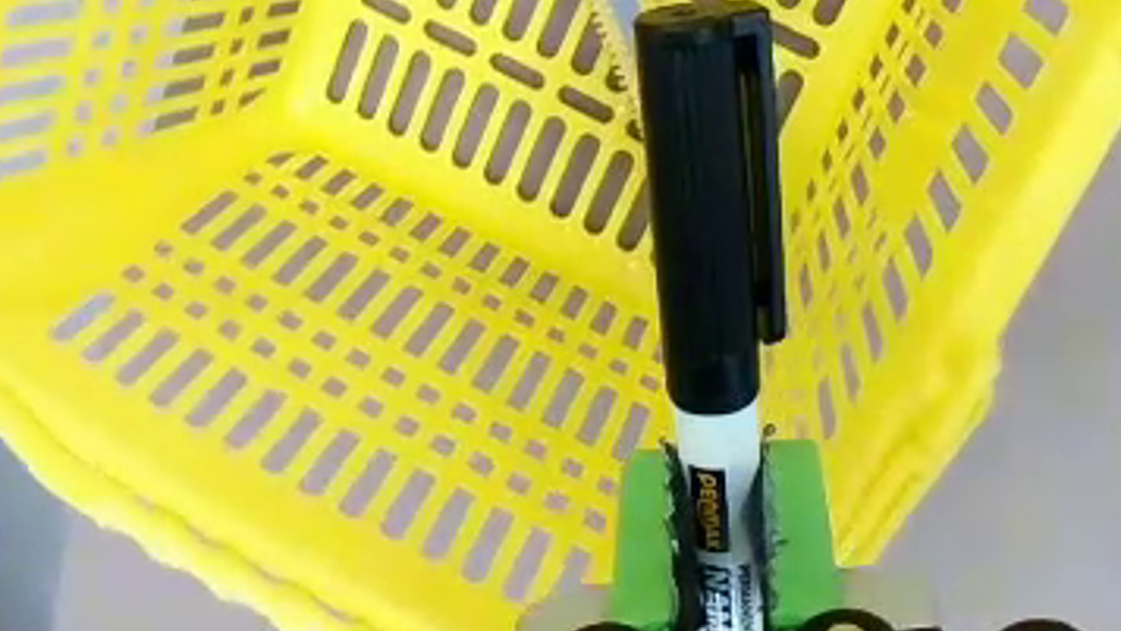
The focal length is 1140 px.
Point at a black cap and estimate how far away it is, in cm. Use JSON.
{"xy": [701, 54], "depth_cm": 12.2}
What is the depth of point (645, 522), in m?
0.13
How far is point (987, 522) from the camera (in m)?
0.43
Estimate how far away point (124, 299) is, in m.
0.31
